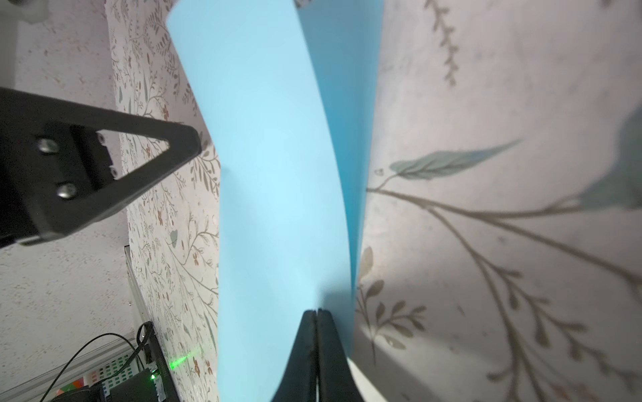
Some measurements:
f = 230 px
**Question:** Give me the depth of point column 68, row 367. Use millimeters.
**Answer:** about 527 mm

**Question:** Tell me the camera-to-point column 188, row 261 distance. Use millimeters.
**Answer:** about 218 mm

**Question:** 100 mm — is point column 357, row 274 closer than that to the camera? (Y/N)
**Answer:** Y

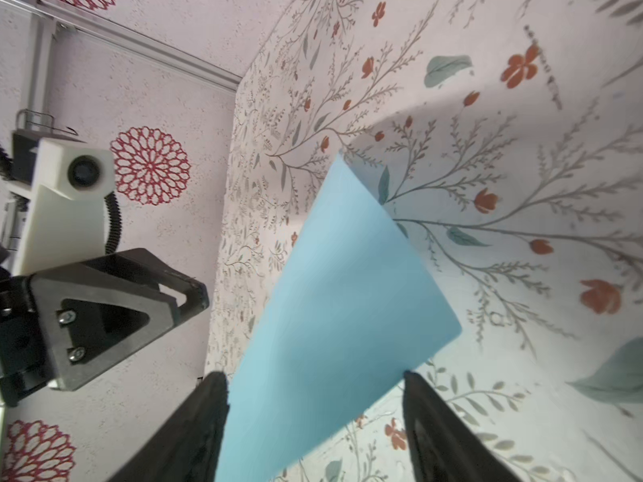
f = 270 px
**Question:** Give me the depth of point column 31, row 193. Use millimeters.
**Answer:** about 155 mm

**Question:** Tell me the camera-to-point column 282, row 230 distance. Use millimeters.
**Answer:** about 343 mm

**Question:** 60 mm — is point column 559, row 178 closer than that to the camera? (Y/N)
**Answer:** N

